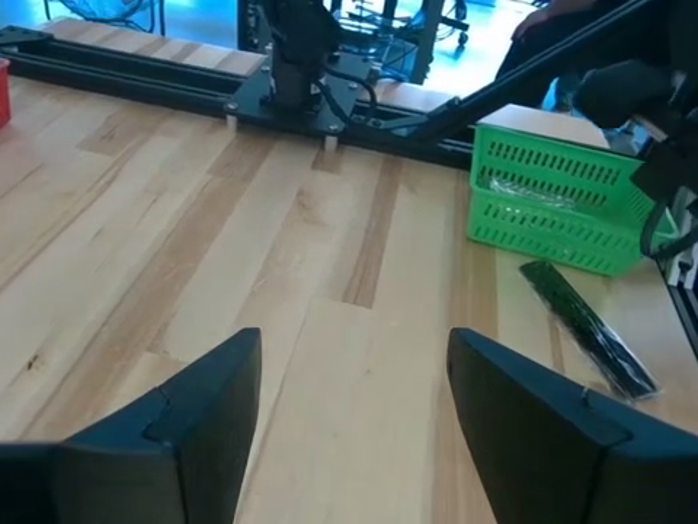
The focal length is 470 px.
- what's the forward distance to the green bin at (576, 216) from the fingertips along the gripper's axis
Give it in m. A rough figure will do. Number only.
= 0.25
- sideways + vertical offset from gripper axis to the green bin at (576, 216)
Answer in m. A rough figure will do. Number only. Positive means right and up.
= 0.18, -0.03
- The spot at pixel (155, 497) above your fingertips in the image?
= no
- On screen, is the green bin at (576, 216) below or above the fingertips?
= above
